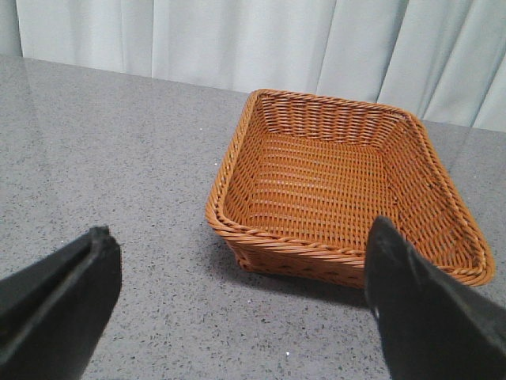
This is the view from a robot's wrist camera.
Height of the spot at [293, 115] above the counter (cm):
3.8
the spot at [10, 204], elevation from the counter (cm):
0.0
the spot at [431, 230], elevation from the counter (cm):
3.5
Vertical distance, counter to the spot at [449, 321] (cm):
21.3
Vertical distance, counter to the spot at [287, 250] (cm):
6.4
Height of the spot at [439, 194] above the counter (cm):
5.7
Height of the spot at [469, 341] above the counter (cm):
21.5
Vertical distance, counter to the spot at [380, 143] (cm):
2.1
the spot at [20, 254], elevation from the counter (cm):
0.0
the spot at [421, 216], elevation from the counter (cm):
3.2
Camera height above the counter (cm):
27.1
